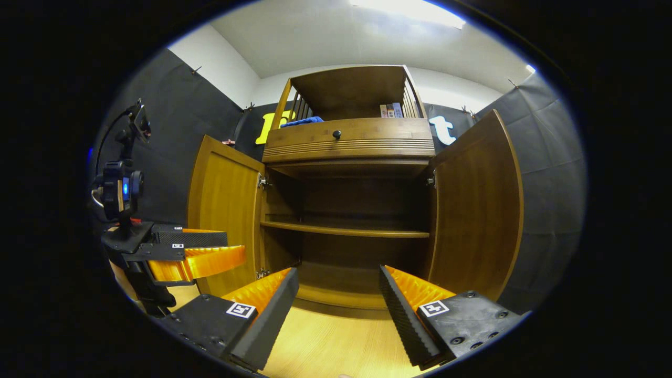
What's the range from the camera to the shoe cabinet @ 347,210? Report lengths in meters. 0.787 m
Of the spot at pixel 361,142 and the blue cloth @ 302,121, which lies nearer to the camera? the spot at pixel 361,142
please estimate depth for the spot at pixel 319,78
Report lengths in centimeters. 68.4 cm
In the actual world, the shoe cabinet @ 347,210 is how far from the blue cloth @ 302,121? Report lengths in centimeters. 48.8 cm
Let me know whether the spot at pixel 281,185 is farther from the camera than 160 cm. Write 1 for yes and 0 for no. 0
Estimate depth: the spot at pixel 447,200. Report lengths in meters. 0.330 m
